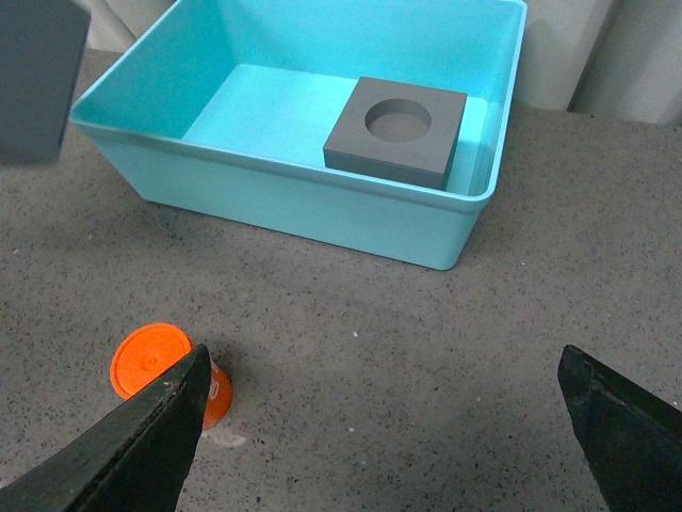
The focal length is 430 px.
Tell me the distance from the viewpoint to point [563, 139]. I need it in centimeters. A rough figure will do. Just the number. 41
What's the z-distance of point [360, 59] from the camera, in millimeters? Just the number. 454
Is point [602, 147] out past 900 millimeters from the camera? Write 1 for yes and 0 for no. 0
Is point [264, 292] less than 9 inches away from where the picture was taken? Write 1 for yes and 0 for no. 0
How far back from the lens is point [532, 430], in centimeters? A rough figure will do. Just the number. 27
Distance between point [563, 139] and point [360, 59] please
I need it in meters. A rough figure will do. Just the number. 0.22
